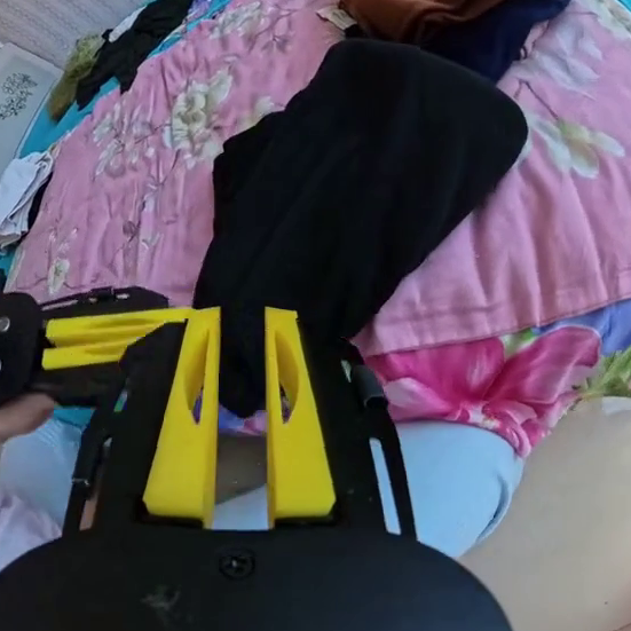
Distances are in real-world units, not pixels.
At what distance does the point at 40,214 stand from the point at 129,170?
1.618 ft

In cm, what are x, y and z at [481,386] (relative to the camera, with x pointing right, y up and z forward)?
(15.8, -6.5, 28.5)

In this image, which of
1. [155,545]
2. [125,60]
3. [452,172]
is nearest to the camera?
[155,545]

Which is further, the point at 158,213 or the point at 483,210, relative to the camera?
the point at 158,213

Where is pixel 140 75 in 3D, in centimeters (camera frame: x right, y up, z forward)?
(-44.5, 67.8, 64.7)

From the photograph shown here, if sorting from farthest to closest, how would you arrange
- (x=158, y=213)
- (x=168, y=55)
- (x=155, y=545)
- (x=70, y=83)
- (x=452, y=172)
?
(x=70, y=83) > (x=168, y=55) > (x=158, y=213) > (x=452, y=172) > (x=155, y=545)

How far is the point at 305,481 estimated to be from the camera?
0.211 feet

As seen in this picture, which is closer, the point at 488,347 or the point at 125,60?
the point at 488,347

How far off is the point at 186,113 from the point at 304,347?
2.060 feet

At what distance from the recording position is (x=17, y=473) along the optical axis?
15.95 inches

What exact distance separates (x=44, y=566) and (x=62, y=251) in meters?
0.78

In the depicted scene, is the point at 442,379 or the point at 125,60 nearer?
the point at 442,379

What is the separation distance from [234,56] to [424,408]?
0.67 metres

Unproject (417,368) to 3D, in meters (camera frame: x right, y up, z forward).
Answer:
(0.092, -0.046, 0.285)

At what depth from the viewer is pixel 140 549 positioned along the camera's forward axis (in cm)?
4.0

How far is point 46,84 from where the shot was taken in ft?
4.22

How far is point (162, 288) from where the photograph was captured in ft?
1.28

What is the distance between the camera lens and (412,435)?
279 mm

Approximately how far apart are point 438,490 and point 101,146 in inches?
38.61

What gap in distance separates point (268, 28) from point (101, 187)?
0.50 meters

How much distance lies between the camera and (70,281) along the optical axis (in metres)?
0.52

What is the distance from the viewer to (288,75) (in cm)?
41.5

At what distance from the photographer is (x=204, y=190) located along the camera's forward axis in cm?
40.6
